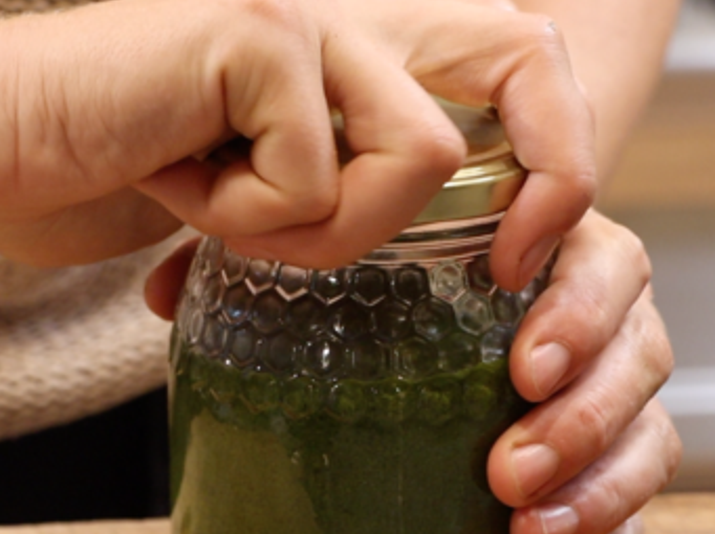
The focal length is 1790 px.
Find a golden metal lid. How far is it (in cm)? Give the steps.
Position in the image: (477, 170)
Edge pixels: (336, 137), (525, 179)
Apparent span = √((525 - 336)² + (179 - 137)²) = 194 px
Actual span ≈ 4.4 cm
Distance = focal length · actual span / apparent span = 1790 · 4.4 / 194 = 40.6 cm
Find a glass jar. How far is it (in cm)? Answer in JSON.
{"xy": [351, 386], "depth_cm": 40.5}
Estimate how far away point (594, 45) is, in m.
0.556
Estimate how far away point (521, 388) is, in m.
0.411
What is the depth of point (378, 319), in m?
0.409
